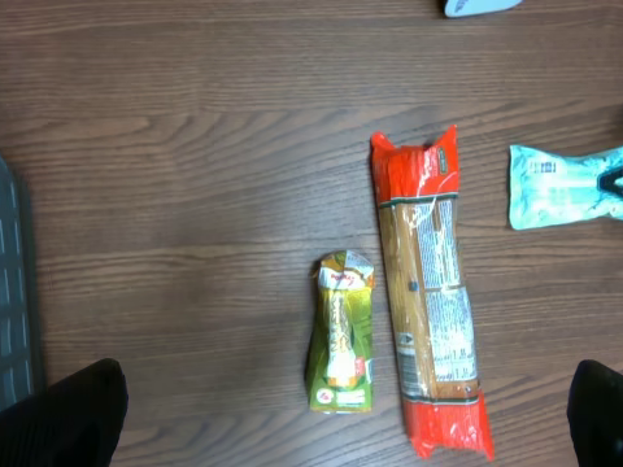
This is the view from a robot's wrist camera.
Query: Work out how far the point at (x=532, y=157) is from the camera's viewpoint. Give it in millimeters. Leave out the unit.
Result: 413
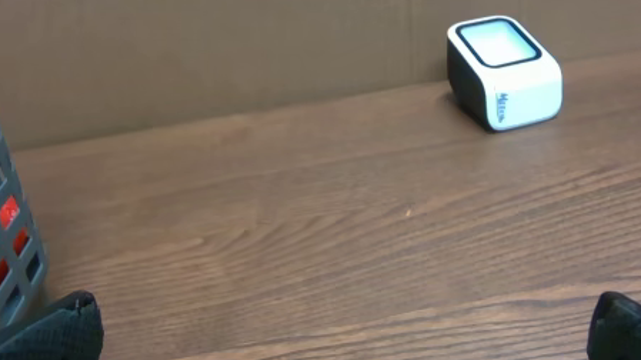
Query: Work out how far the point at (x=326, y=330) is from the camera's viewpoint. Give it in millimeters. Leave out the unit.
Result: 306
